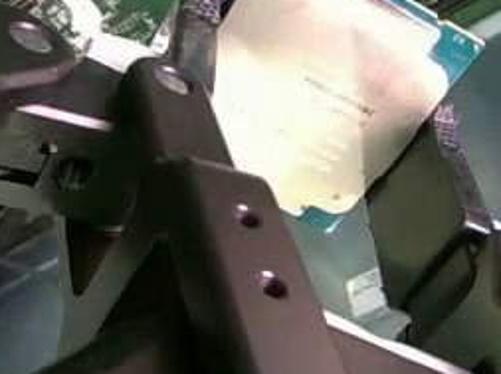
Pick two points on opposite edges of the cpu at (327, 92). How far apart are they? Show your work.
True size ≈ 4.3 cm
Edges: (217, 28), (409, 139)
Apparent size = √((409 - 217)² + (139 - 28)²) = 222 px
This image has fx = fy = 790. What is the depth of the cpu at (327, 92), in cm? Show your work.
Depth = focal length · true size / apparent size = 790 · 4.3 / 222 = 15.3 cm
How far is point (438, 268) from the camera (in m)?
0.131
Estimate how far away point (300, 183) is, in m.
0.156
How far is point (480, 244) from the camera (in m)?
0.126
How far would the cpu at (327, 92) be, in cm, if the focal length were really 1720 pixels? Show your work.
Depth = focal length · true size / apparent size = 1720 · 4.3 / 222 = 33.3 cm
